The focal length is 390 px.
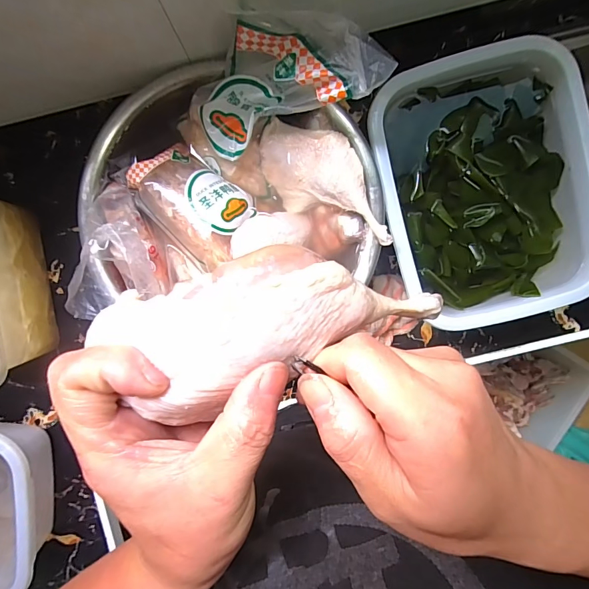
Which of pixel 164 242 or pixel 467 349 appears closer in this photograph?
pixel 164 242

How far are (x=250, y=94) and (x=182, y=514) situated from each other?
1.281ft

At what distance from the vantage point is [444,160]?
49.2 centimetres

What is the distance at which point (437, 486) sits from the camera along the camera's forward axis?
140 mm

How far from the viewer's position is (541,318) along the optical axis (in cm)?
59.9

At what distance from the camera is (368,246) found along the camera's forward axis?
46.7 centimetres

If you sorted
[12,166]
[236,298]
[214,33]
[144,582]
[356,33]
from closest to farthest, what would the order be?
1. [236,298]
2. [144,582]
3. [356,33]
4. [214,33]
5. [12,166]

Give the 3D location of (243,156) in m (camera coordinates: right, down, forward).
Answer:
(-0.060, -0.161, 0.463)

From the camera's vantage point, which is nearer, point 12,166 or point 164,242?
point 164,242

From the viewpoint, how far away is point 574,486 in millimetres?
183

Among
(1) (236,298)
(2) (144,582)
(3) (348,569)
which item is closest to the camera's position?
(1) (236,298)

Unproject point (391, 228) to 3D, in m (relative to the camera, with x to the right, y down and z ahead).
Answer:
(0.118, -0.081, 0.481)

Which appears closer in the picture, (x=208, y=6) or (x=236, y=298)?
(x=236, y=298)

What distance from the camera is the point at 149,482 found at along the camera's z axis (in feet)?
0.513

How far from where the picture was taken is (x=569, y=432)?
48.80 inches

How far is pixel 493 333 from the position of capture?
1.962 ft

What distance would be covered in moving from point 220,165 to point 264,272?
339mm

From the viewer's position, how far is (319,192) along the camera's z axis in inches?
18.12

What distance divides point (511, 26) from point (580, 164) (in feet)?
0.739

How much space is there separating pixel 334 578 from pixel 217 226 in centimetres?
34.4

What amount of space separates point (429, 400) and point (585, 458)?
4.433 ft

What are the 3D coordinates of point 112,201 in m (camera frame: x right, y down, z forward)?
(-0.203, -0.103, 0.439)

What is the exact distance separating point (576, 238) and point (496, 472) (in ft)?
1.539
